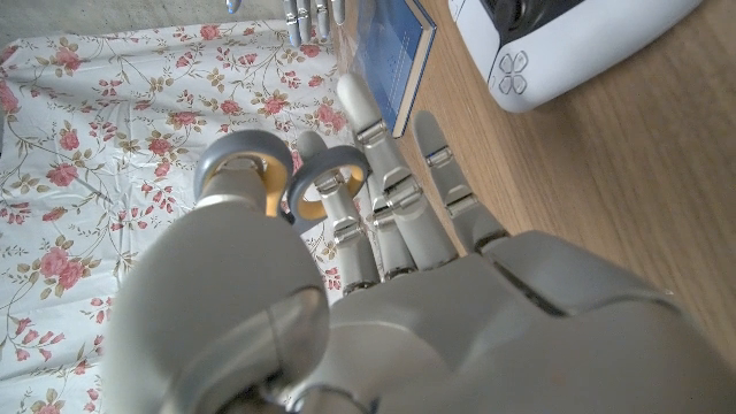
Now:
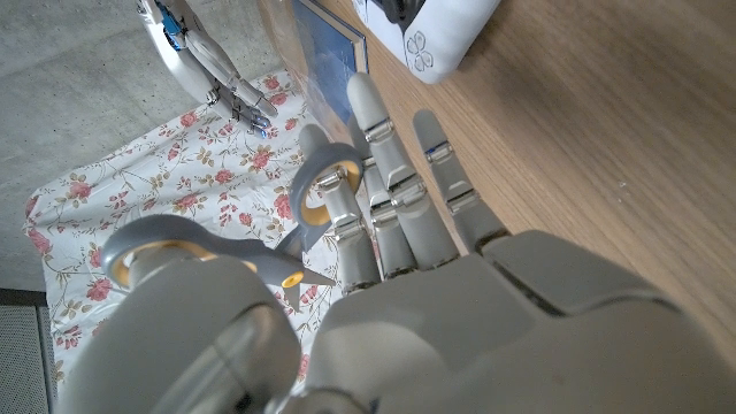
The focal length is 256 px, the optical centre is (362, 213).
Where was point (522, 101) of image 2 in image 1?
[594, 168]
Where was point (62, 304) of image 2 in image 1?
[16, 174]
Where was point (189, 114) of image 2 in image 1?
[211, 27]
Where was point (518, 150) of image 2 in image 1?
[565, 211]
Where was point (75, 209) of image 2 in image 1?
[56, 78]
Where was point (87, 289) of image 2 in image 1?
[49, 169]
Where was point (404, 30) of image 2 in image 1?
[504, 43]
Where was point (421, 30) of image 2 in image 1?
[527, 52]
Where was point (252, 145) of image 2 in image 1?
[269, 87]
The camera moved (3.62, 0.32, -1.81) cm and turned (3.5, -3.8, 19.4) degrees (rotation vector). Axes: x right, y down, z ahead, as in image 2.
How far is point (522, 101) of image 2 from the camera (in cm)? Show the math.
Match in image 1: (594, 168)
Lens distortion: small, but non-square pixels can throw off triangulation
Depth by eye ~ 18.4 cm
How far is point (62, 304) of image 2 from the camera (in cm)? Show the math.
Match in image 1: (16, 174)
Lens distortion: small, but non-square pixels can throw off triangulation
Depth by eye ~ 68.5 cm
